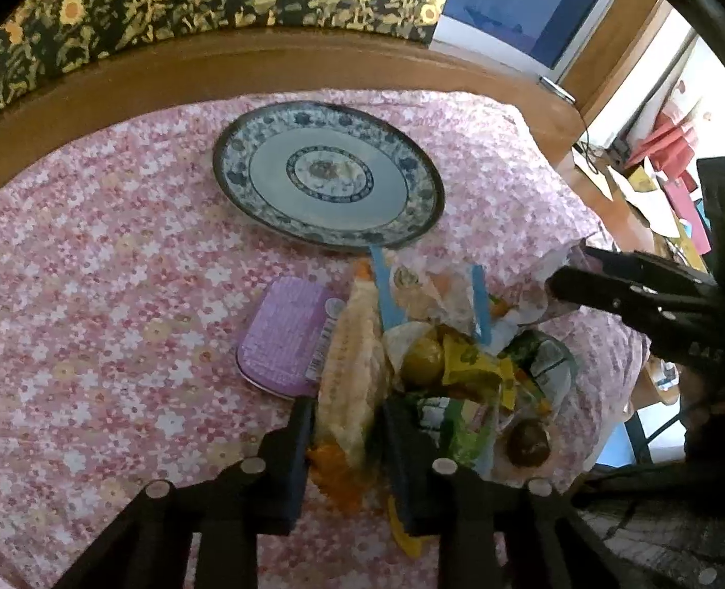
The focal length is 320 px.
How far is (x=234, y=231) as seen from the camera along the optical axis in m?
0.18

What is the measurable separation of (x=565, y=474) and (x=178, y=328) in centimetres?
24.9

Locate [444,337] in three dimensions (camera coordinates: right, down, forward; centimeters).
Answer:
(4.1, 2.1, 15.1)

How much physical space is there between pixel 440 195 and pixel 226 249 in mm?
164

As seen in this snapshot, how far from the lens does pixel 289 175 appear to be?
0.22 m

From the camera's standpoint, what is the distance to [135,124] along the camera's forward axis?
6.91 inches

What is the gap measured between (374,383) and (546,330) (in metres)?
0.17

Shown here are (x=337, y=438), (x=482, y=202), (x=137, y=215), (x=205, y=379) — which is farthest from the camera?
(x=482, y=202)

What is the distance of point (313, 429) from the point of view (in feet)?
0.33

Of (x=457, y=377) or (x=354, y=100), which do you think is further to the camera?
(x=354, y=100)

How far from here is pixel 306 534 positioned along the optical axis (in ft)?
0.36

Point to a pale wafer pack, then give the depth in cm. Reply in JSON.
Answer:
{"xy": [352, 370], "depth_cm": 12.0}

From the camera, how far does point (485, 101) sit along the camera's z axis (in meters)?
0.37

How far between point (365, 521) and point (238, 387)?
0.291 ft

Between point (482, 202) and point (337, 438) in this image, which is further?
point (482, 202)

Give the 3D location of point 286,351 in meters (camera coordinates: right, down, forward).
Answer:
(-0.035, 0.026, 0.141)

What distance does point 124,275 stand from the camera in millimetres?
146

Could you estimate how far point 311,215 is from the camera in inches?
8.03
